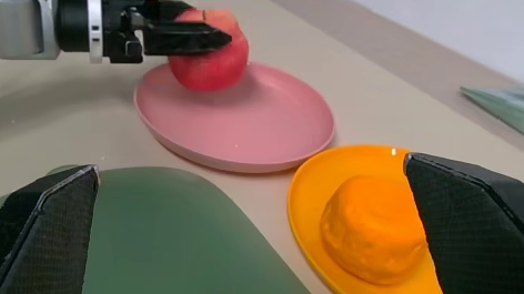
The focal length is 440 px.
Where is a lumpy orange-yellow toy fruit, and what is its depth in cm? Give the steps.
Position in the image: (371, 224)
Opposite edges: (373, 178), (373, 282)
Span in the image = 282 - 178 = 104 px
Real span: about 6.8 cm
Distance from the camera = focal length * real span / span in the image = 440 * 6.8 / 104 = 28.8 cm
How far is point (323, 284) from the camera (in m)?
0.285
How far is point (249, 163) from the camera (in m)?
0.351
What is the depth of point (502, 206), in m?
0.071
